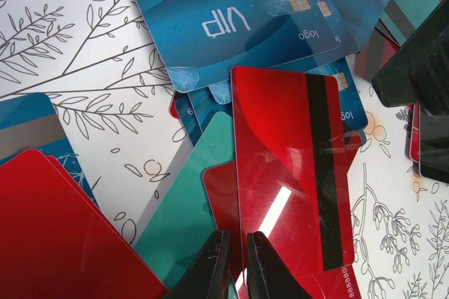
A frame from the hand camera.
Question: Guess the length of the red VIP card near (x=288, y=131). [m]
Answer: 0.084m or so.

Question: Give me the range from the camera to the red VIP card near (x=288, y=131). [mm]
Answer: Roughly 112mm.

